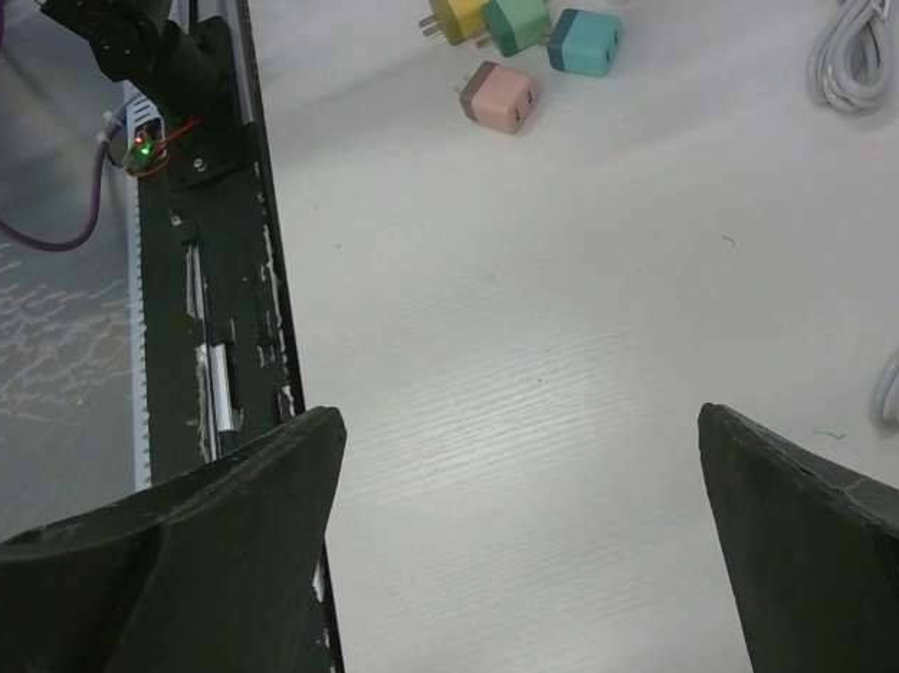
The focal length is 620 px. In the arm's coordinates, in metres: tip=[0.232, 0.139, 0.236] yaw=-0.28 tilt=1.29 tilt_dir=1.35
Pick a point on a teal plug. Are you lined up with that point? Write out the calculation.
Teal plug: pixel (583, 43)
Going straight down, the gripper lands at: (604, 525)
Offset right in the picture ≈ 0.006 m (as if seen from straight overhead; perspective puts the point's pixel left of the landing spot)
Offset up in the picture ≈ 0.339 m
Picture right, in the arm's axes = (cos(yaw), sin(yaw)) = (cos(-0.28), sin(-0.28)) = (0.961, -0.276)
Picture up, in the arm's axes = (-sin(yaw), cos(yaw)) = (0.276, 0.961)
Move = offset right * picture right + offset up * picture up = 0.006 * (0.961, -0.276) + 0.339 * (0.276, 0.961) = (0.099, 0.324) m
New position = tip + move = (0.232, 0.139) + (0.099, 0.324) = (0.331, 0.463) m
Distance to move = sqrt(0.099^2 + 0.324^2) = 0.339 m
Lined up (within 0.02 m)? 0.339 >= 0.02, so no
